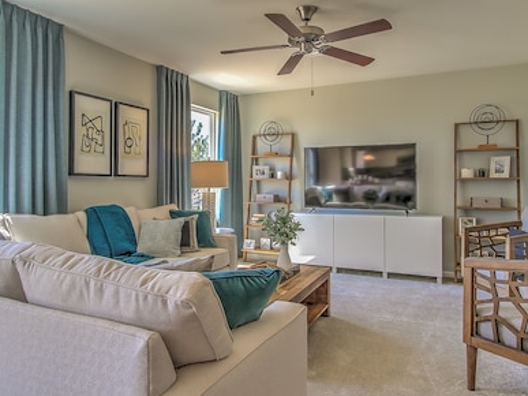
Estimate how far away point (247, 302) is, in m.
1.426
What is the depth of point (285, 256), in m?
3.320
